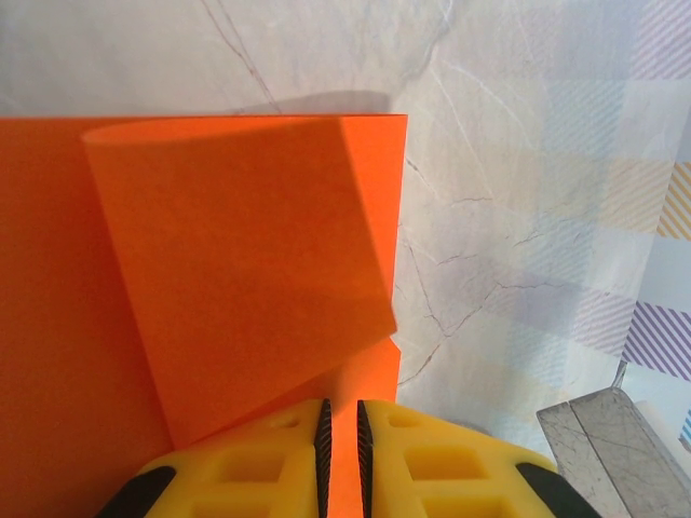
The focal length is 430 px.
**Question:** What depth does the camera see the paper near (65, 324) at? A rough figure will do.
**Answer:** 5 centimeters

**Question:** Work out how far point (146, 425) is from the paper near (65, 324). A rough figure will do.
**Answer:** 2 centimeters

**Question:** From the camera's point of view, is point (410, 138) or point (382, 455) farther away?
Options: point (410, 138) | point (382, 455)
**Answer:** point (410, 138)

